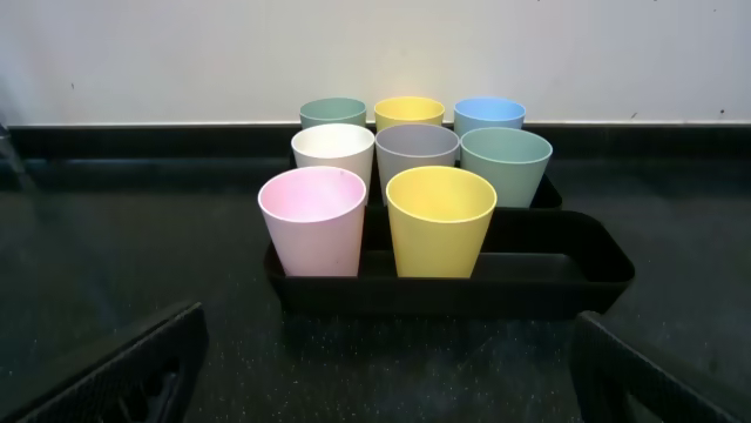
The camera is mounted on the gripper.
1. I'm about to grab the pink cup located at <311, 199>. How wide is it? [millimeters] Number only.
65
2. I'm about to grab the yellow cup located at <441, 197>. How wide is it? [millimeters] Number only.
65
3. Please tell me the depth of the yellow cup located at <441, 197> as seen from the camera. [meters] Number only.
0.302
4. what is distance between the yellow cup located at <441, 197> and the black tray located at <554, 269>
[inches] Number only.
4.8
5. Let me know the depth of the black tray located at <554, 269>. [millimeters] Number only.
327
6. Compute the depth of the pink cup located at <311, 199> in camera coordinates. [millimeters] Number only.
303
